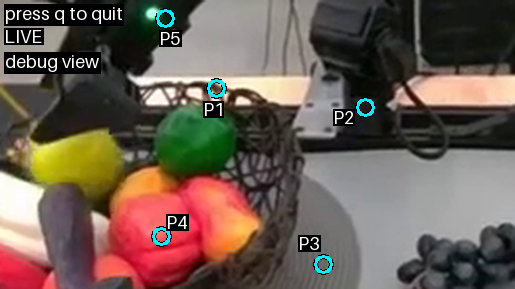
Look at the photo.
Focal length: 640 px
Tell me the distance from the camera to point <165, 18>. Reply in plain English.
About 46.8 cm.

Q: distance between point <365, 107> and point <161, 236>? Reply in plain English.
Looks like 28.3 cm.

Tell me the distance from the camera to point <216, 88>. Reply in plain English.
Somewhere near 60.8 cm.

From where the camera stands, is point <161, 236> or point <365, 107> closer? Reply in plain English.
Going with point <161, 236>.

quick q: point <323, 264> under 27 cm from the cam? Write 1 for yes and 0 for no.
0

